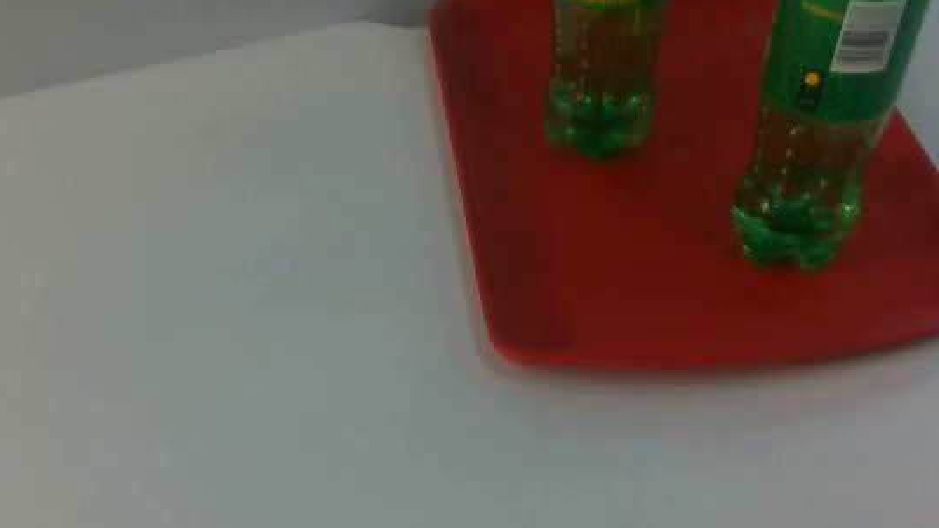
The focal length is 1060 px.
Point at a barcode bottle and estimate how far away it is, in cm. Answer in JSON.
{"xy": [816, 138], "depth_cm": 49.9}
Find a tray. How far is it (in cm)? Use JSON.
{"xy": [661, 313], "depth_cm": 54.1}
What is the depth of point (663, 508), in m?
0.471
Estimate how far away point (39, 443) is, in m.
0.518
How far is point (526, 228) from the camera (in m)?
0.590
